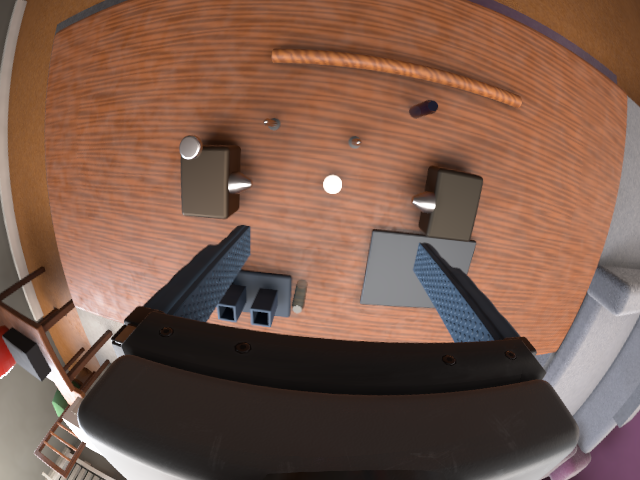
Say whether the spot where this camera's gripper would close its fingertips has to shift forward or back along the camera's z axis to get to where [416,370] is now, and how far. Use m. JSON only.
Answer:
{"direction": "back", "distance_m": 0.143}

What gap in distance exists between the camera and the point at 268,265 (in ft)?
1.754

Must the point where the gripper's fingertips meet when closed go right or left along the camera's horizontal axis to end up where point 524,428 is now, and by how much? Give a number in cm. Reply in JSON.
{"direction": "right", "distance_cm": 3.8}

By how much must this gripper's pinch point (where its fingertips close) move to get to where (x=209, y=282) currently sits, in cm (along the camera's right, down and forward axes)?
(-6.6, 1.5, -7.8)

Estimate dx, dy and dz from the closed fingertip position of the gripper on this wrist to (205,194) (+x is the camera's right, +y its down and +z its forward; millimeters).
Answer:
(-197, -80, 210)

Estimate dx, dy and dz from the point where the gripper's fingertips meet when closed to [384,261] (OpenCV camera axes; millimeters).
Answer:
(111, 34, 302)

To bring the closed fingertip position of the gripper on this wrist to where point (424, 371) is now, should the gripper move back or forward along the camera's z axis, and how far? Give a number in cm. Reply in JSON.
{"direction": "back", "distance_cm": 14.3}

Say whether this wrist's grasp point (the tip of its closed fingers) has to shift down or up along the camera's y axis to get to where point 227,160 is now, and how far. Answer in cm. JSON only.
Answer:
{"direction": "up", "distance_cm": 13.0}

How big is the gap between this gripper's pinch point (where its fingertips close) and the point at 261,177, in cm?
31.4

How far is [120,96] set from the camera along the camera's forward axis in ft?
1.370

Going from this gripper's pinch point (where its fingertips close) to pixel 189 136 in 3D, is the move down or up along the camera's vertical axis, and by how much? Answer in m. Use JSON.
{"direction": "up", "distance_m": 0.152}

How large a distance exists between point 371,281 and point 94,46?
0.827 m

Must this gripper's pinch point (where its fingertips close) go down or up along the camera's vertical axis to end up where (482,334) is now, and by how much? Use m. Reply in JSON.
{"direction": "down", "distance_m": 0.035}

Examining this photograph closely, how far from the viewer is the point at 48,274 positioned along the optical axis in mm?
1590

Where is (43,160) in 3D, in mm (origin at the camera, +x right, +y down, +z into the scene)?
(-2051, -590, 1248)

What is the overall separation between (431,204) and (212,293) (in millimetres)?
373

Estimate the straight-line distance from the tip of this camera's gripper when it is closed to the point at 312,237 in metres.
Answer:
0.304

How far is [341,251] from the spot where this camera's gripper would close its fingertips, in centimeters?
31.3

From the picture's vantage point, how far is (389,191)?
0.476 meters

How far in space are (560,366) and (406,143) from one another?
1695mm
